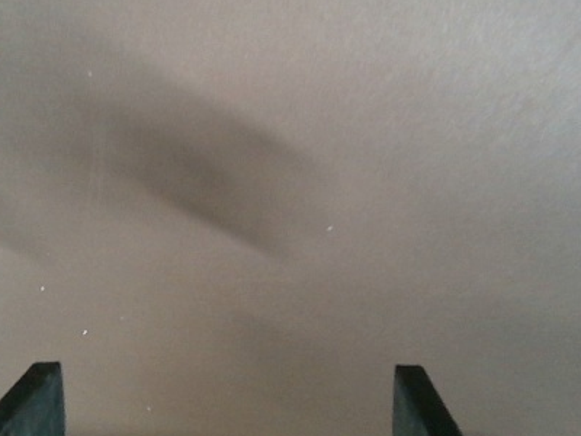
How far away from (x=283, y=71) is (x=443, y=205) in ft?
0.26

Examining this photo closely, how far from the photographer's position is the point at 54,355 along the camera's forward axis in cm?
23.5

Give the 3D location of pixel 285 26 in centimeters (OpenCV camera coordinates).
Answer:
(-0.2, -6.3, 18.2)

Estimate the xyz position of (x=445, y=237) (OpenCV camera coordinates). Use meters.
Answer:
(0.059, 0.007, 0.221)

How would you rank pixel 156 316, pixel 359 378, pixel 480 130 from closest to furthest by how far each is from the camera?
pixel 480 130, pixel 156 316, pixel 359 378

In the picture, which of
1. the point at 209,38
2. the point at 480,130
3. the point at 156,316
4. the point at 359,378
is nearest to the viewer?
the point at 209,38

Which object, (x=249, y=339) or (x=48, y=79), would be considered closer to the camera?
(x=48, y=79)

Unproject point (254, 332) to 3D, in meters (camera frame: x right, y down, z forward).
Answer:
(-0.015, 0.047, 0.236)

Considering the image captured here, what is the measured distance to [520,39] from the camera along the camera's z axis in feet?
0.62

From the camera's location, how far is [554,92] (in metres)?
0.20

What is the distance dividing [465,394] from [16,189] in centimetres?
20.6

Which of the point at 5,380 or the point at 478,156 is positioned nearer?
the point at 478,156

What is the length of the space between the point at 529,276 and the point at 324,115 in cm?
10.9

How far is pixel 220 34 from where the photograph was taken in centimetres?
18.1

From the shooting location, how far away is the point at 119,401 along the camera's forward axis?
0.25 m

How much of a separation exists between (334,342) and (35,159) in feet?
0.46

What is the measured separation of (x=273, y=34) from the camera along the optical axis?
0.598 feet

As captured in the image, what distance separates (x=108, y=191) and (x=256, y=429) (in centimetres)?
13.0

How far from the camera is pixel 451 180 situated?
0.690 feet

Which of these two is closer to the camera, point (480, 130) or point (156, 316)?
point (480, 130)

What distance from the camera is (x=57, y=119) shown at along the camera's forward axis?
0.19 metres

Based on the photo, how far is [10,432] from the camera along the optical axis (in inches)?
4.72

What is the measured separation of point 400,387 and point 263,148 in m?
0.09
